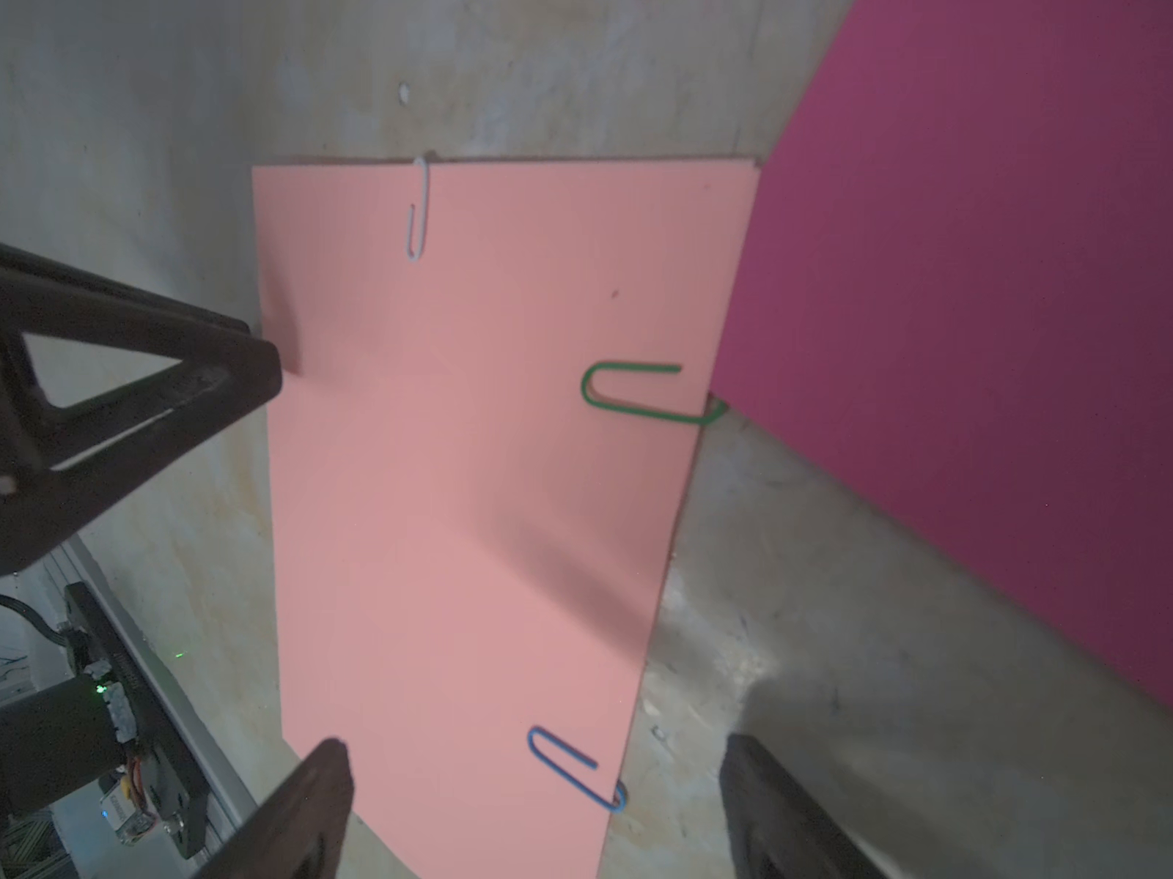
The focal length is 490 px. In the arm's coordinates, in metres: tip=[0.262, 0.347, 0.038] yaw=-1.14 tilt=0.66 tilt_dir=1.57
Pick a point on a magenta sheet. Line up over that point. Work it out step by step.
Magenta sheet: at (986, 343)
Going straight down, the gripper lands at: (606, 680)
Error right in the picture ≈ 0.057 m
Error up in the picture ≈ 0.071 m
Picture right, in the arm's axes = (cos(yaw), sin(yaw)) = (cos(-1.14), sin(-1.14)) = (0.418, -0.909)
Picture up, in the arm's axes = (-sin(yaw), cos(yaw)) = (0.909, 0.418)
Move = error right × picture right + error up × picture up = 0.057 × (0.418, -0.909) + 0.071 × (0.909, 0.418) = (0.088, -0.022) m
New position = tip + move = (0.262, 0.347) + (0.088, -0.022) = (0.350, 0.325) m
Length of the move = √(0.088² + (-0.022)²) = 0.091 m
Lined up before the move (within 0.02 m)? 0.091 ≥ 0.02, so no
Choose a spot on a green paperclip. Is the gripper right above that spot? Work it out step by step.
Green paperclip: at (644, 396)
Going straight down, the gripper lands at: (606, 680)
Error right in the picture ≈ 0.006 m
Error up in the picture ≈ 0.062 m
Picture right, in the arm's axes = (cos(yaw), sin(yaw)) = (cos(-1.14), sin(-1.14)) = (0.418, -0.909)
Picture up, in the arm's axes = (-sin(yaw), cos(yaw)) = (0.909, 0.418)
Move = error right × picture right + error up × picture up = 0.006 × (0.418, -0.909) + 0.062 × (0.909, 0.418) = (0.059, 0.020) m
New position = tip + move = (0.262, 0.347) + (0.059, 0.020) = (0.321, 0.367) m
Length of the move = √(0.059² + 0.020²) = 0.062 m
Lined up (within 0.02 m)? 0.062 ≥ 0.02, so no
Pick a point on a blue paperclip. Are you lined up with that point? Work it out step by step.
Blue paperclip: at (575, 768)
Going straight down, the gripper lands at: (606, 680)
Error right in the picture ≈ -0.008 m
Error up in the picture ≈ -0.027 m
Picture right, in the arm's axes = (cos(yaw), sin(yaw)) = (cos(-1.14), sin(-1.14)) = (0.418, -0.909)
Picture up, in the arm's axes = (-sin(yaw), cos(yaw)) = (0.909, 0.418)
Move = error right × picture right + error up × picture up = -0.008 × (0.418, -0.909) + (-0.027) × (0.909, 0.418) = (-0.028, -0.004) m
New position = tip + move = (0.262, 0.347) + (-0.028, -0.004) = (0.234, 0.343) m
Length of the move = √((-0.028)² + (-0.004)²) = 0.028 m
Lined up (within 0.02 m)? 0.028 ≥ 0.02, so no
